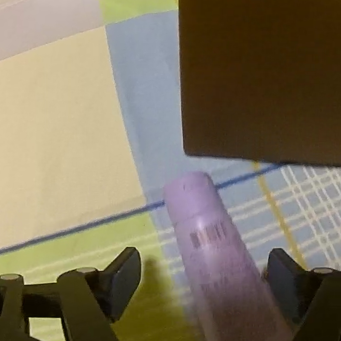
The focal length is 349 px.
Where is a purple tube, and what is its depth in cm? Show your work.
Pixel: (217, 260)
Opposite edges: (188, 284), (249, 253)
Span in the image = √((249 − 188)² + (284 − 253)²) = 68 px
Actual span ≈ 3.5 cm
Depth = focal length × actual span ÷ span in the image = 349 × 3.5 ÷ 68 = 18.0 cm
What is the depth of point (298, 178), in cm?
21.6
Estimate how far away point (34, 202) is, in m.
0.199
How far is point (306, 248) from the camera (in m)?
0.193
